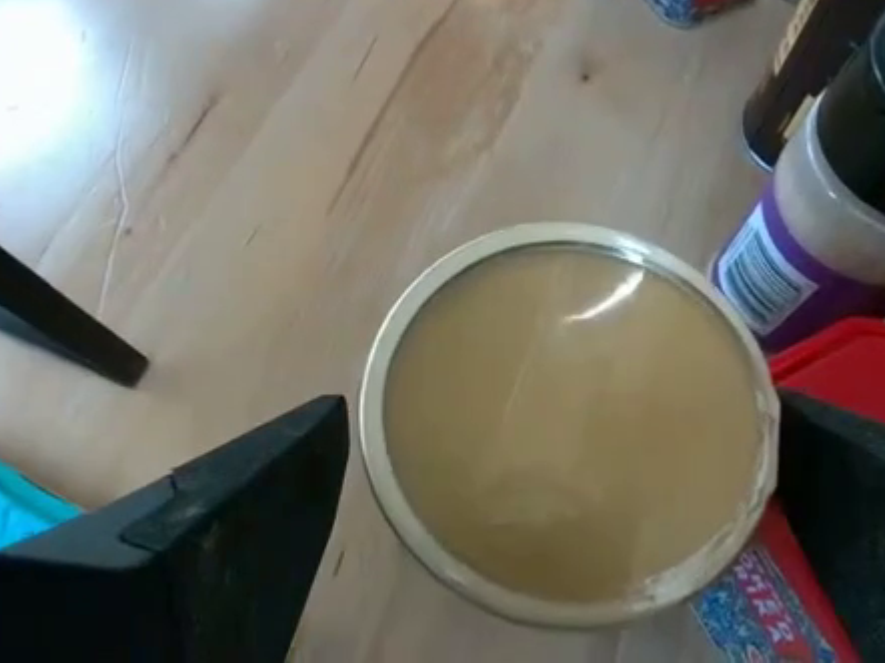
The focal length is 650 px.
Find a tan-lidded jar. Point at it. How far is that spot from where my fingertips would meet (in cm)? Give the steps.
Where the fingertips would meet: pixel (547, 421), depth ≈ 11.0 cm
Tan-lidded jar: pixel (569, 405), depth ≈ 9.5 cm
Ahead = object depth - fingertip depth = 9.5 - 11.0 = -1.5 cm
Right of the fingertips ≈ 0.2 cm
Down from the fingertips ≈ -0.5 cm
Distance = sqrt(ahead^2 + right^2 + down^2) = sqrt((-1.5)^2 + 0.2^2 + (-0.5)^2) = 1.6 cm
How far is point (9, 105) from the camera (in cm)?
25.4
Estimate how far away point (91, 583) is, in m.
0.049
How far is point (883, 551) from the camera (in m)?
0.077
